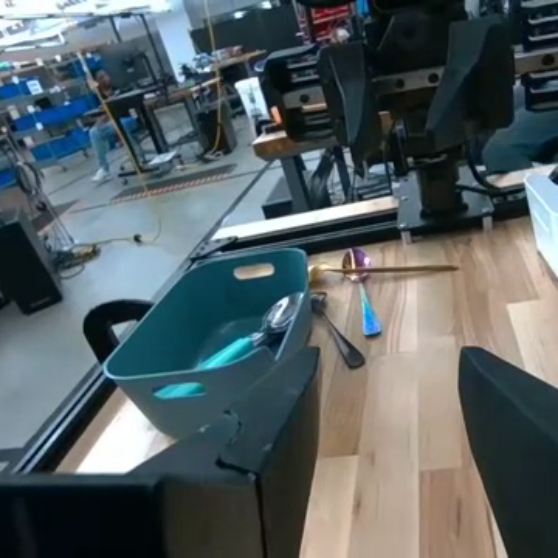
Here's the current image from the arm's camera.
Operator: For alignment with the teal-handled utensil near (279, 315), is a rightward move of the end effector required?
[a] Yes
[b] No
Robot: b
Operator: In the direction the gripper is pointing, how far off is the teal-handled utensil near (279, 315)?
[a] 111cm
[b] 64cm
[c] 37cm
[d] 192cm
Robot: c
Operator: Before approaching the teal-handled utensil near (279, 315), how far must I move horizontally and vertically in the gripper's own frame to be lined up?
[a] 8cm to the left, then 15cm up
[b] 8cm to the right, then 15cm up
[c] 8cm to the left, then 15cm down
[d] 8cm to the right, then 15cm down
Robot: c
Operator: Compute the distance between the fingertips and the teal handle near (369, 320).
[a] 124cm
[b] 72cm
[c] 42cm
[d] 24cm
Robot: c
